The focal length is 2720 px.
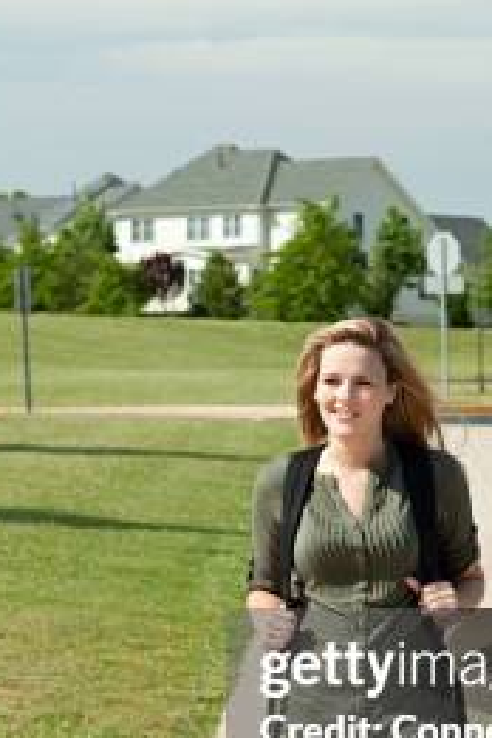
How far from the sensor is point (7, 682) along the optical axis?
12688 mm

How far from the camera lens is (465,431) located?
1436 inches

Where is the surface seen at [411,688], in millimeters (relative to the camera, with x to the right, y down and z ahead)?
(342, 661, 5607)

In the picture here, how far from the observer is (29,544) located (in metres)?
19.6

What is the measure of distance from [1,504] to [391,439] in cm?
1772

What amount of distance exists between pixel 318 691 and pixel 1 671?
7.56 m

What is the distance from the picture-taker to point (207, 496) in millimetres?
25680

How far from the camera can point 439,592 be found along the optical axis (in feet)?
18.6

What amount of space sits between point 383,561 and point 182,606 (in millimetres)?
10559

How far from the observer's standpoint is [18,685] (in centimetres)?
1263

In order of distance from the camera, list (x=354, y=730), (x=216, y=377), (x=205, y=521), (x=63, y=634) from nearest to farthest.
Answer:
(x=354, y=730) → (x=63, y=634) → (x=205, y=521) → (x=216, y=377)

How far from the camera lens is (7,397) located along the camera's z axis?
198 feet

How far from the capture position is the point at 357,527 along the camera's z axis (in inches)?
226

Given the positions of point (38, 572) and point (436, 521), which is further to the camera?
point (38, 572)

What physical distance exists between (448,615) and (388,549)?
188mm

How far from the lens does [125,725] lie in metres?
11.5

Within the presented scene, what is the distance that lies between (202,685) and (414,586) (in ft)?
23.7

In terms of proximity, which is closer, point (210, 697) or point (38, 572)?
point (210, 697)

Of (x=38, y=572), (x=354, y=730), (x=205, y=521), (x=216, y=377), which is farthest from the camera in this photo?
(x=216, y=377)

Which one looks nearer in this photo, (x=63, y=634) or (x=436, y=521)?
(x=436, y=521)

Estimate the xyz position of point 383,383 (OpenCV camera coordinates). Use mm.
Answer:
(294, 30, 5833)

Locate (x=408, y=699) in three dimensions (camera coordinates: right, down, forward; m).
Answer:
(0.34, 0.68, 5.61)

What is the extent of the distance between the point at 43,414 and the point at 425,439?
136ft
